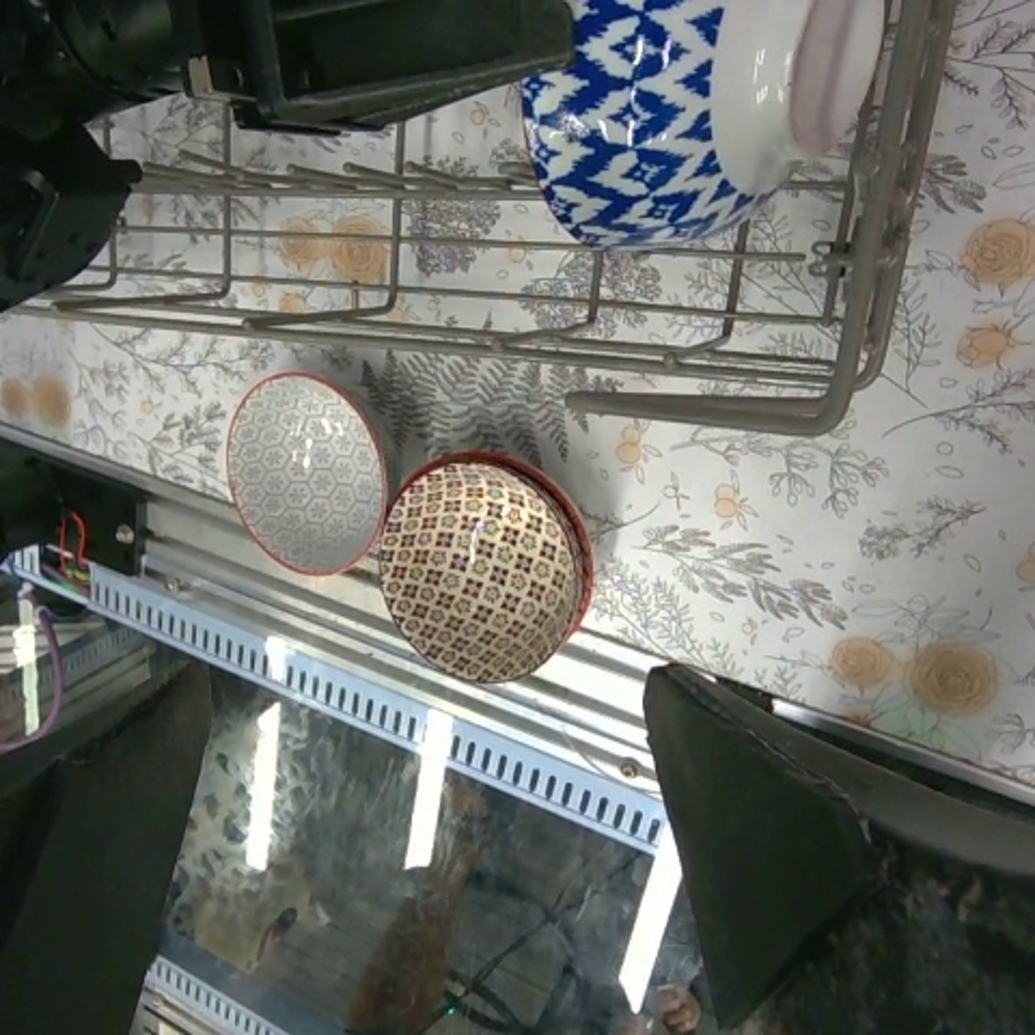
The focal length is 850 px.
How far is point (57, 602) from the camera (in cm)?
70.8
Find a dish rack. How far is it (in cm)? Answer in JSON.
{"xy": [766, 378], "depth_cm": 41.3}
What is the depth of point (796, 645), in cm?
45.0
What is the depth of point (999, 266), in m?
0.366
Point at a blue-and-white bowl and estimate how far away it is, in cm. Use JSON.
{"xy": [684, 108], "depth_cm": 21.2}
